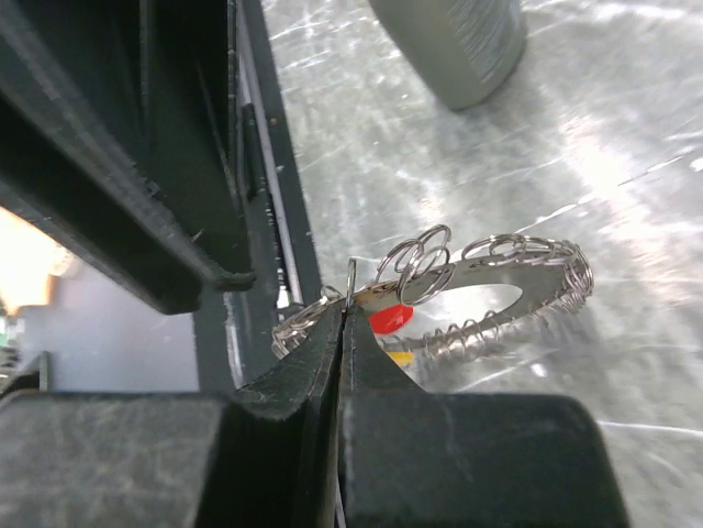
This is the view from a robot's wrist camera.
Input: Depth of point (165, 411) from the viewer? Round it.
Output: 3cm
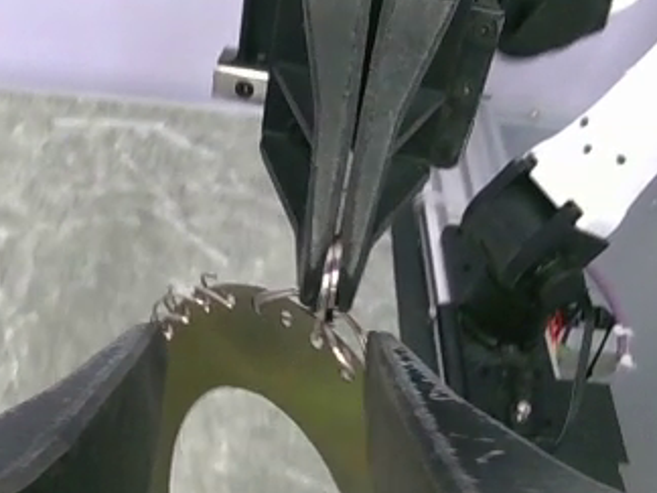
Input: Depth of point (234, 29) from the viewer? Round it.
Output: 76cm
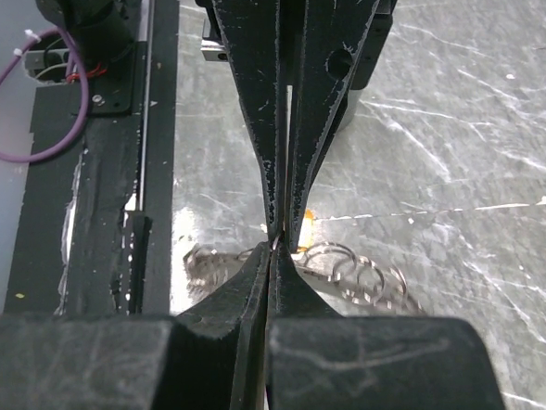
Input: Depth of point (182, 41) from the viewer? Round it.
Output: 48cm
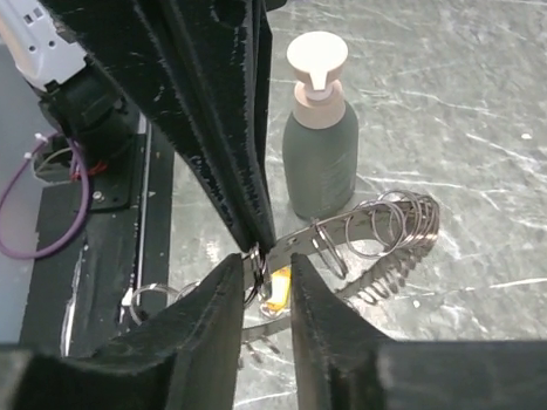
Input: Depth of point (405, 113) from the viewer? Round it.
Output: 59cm
